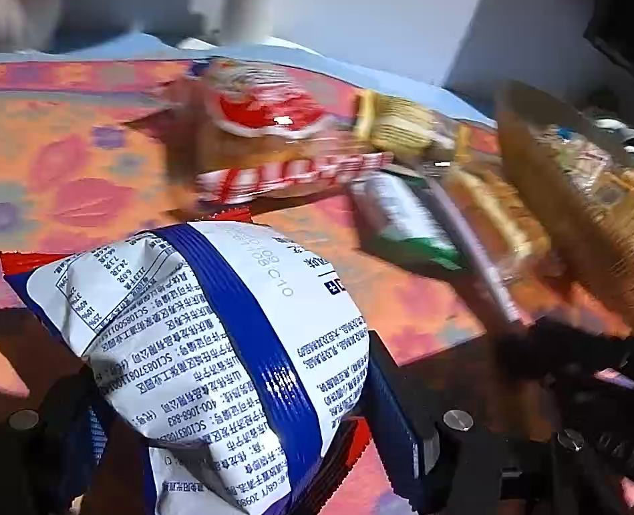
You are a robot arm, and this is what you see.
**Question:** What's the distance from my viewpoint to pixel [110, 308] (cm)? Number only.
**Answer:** 9

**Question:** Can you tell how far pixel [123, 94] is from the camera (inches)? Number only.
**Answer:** 10

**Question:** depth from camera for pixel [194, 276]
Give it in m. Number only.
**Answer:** 0.09

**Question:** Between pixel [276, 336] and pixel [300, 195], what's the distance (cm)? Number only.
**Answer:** 14

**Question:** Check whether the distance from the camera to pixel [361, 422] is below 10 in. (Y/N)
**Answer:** Y.

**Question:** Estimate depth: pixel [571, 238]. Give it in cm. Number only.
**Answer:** 22

